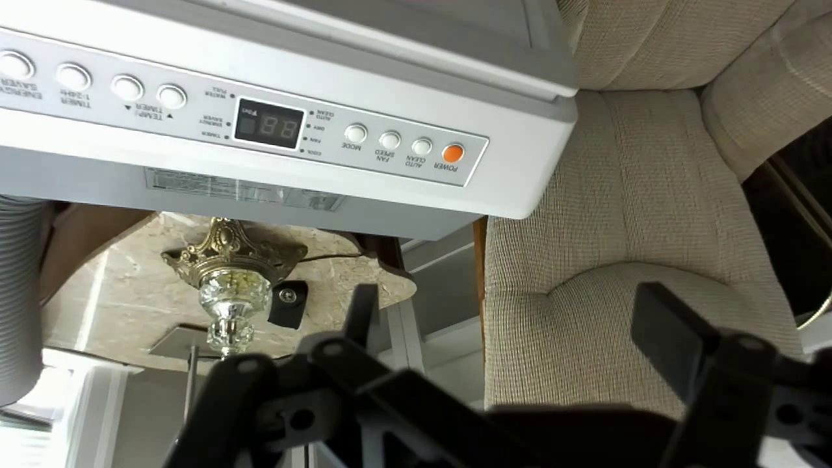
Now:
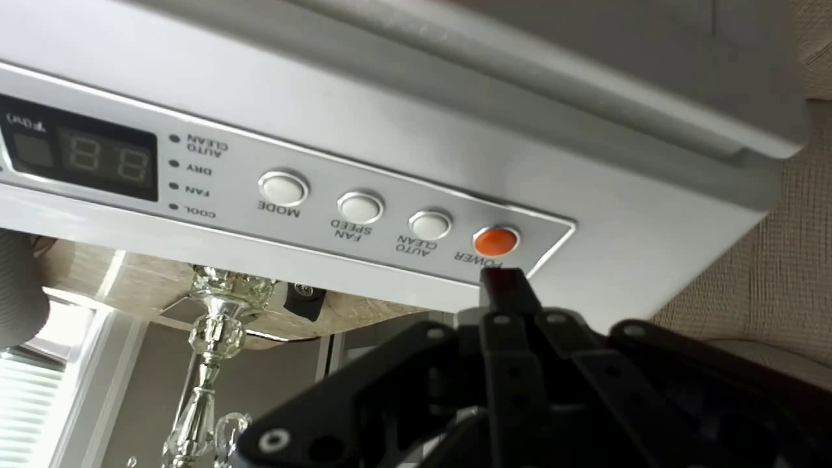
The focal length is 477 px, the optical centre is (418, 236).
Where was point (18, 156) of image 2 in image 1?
[238, 130]
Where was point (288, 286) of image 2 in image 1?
[273, 296]
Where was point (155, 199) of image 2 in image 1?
[294, 147]
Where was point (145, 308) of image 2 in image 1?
[134, 350]
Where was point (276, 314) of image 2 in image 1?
[259, 334]
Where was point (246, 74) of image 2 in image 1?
[346, 79]
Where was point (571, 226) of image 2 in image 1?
[486, 140]
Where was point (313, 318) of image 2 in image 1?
[295, 328]
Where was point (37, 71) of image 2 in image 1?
[263, 86]
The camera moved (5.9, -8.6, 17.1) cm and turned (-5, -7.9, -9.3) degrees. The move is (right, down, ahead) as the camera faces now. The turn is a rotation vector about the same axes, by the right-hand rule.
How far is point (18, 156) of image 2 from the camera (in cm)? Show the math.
Match in image 1: (238, 130)
Lens distortion: small
Corrected for the turn = (238, 130) rotated by (5, 7.9, 9.3) degrees = (328, 68)
Parallax in x = 328 - 18 = 310 px
Pixels from centre = 328 - 418 = -90 px
Depth = (focal length × move right - pixels from centre × move ahead) / parallax = (477 × 5.9 - (-90) × 17.1) / 310 = (2814.3 - (-1539)) / 310 = 4353.3 / 310 = 14.0 cm
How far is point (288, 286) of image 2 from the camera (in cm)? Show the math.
Match in image 1: (273, 296)
Lens distortion: small
Corrected for the turn = (273, 296) rotated by (5, 7.9, 9.3) degrees = (339, 235)
Parallax in x = 339 - 288 = 51 px
Pixels from centre = 339 - 418 = -79 px
Depth = (focal length × move right - pixels from centre × move ahead) / parallax = (477 × 5.9 - (-79) × 17.1) / 51 = (2814.3 - (-1350.9)) / 51 = 4165.2 / 51 = 81.7 cm
